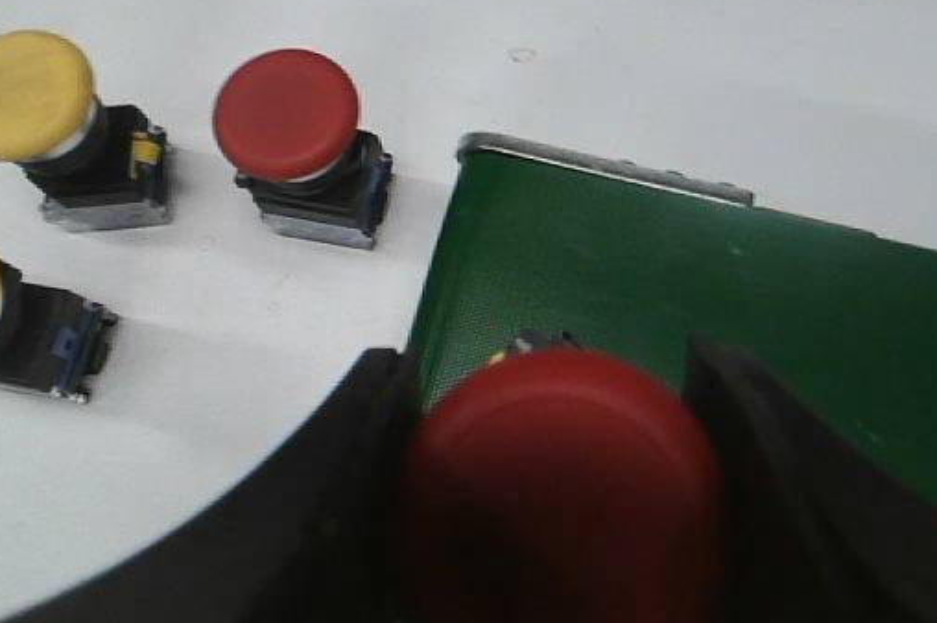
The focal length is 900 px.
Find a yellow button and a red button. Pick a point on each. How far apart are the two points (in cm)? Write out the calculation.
Yellow button: at (24, 83), depth ≈ 23.9 cm
Red button: at (286, 107), depth ≈ 23.8 cm
Offset in the image plane ≈ 6.9 cm
Depth offset = 23.9 − 23.8 = 0.1 cm
Straight-line distance = √(offset in the image plane² + depth offset²) = √(6.9² + 0.1²) = 6.9 cm
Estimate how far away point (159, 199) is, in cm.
29.1
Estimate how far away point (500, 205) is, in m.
0.24
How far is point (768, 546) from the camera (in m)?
0.09
